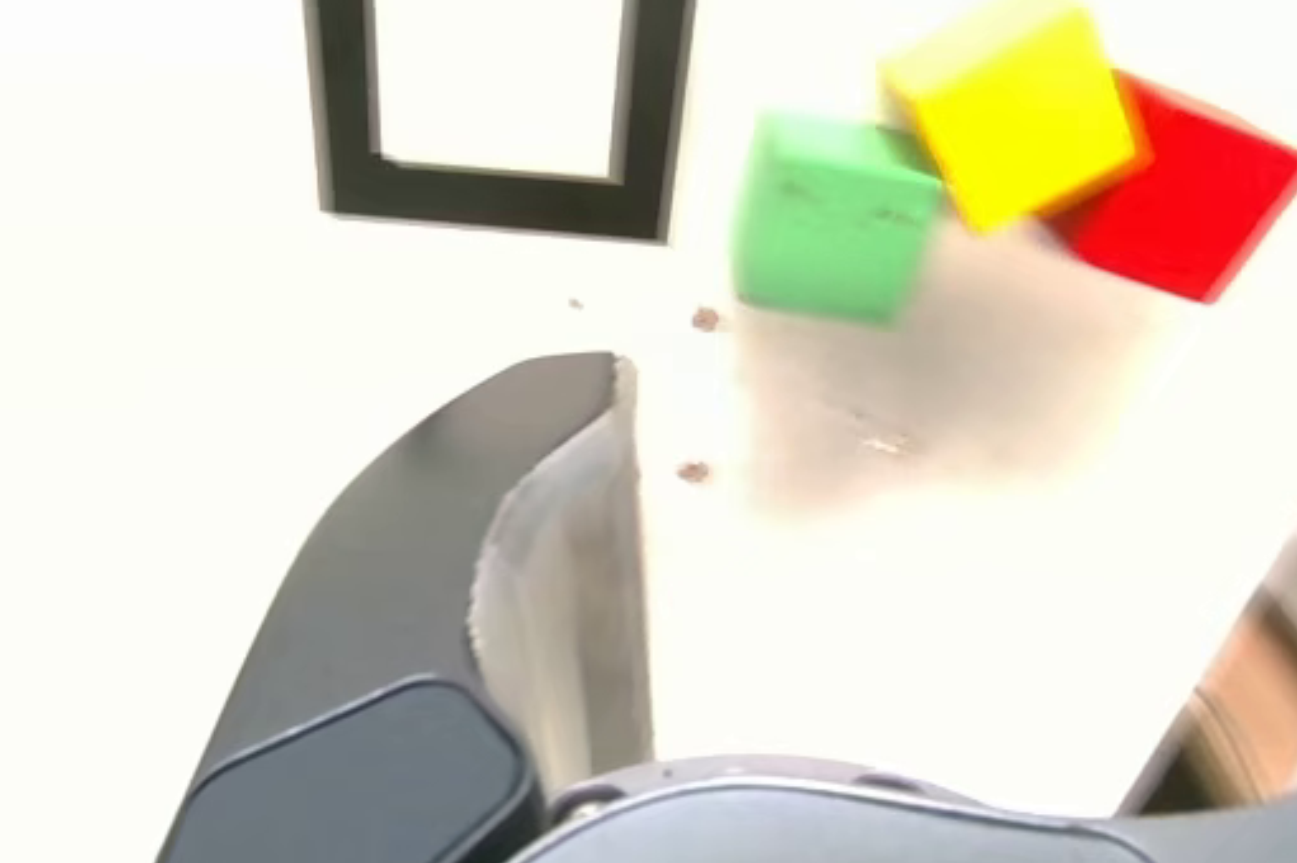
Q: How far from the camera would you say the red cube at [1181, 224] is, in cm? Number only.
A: 23.7
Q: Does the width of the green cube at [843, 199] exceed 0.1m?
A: Nope
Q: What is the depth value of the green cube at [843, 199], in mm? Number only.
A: 233
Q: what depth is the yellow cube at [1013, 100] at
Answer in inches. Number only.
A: 8.6
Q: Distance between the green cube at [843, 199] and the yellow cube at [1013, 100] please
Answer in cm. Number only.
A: 4.2
